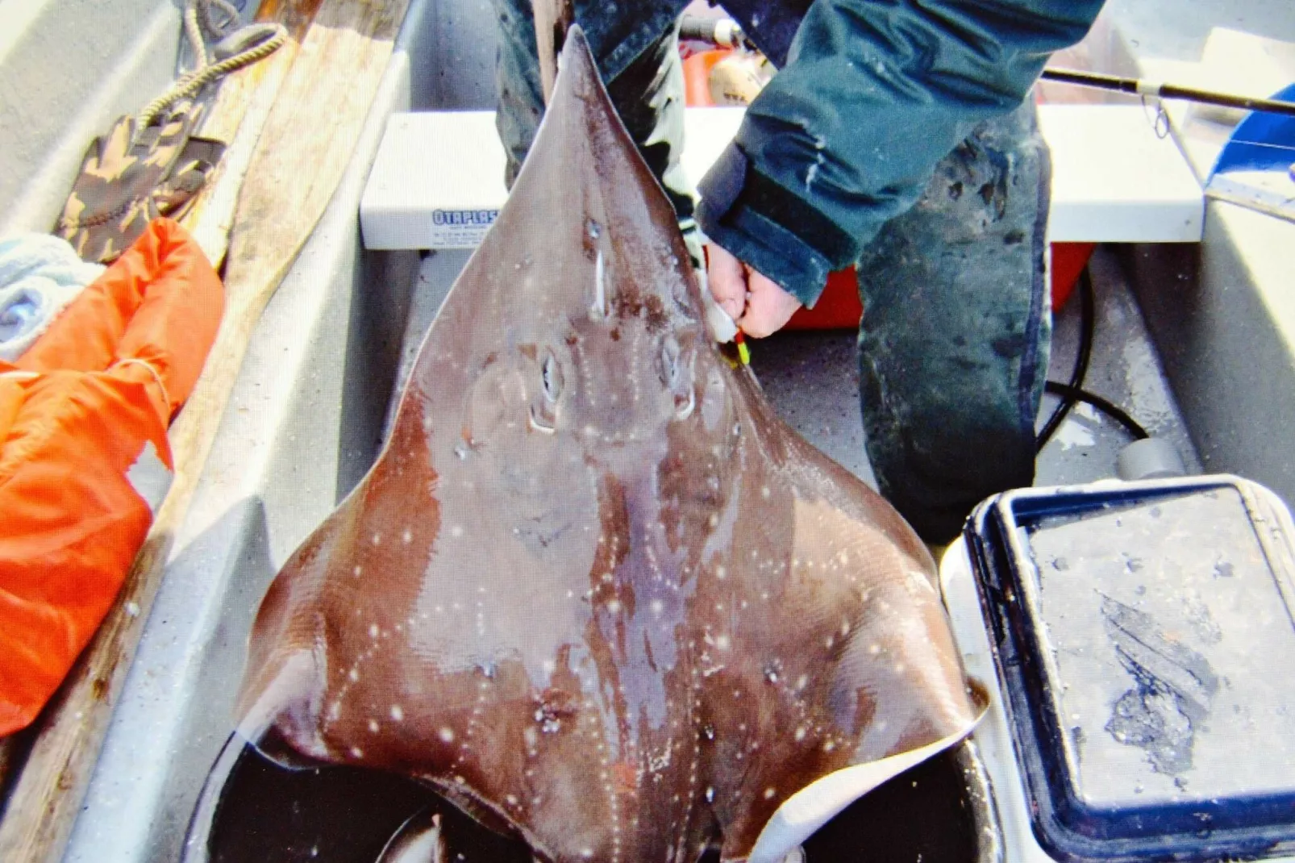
Prompt: Length of the straight line joining the point at (47,205) and the camouflage glove at (136,181), in cm?
Response: around 9.8 cm

Prompt: What distance separates the point at (70,585) from the point at (1259,274), in cm?
Response: around 110.9 cm

Prompt: Which is closer: the point at (636,711), the camouflage glove?
Response: the point at (636,711)

Prompt: What is the depth value of the point at (1259,274), in cm?
Response: around 112.1 cm

Prompt: what depth is the point at (70,585) at
Report lengths in cm.
Response: around 84.9 cm

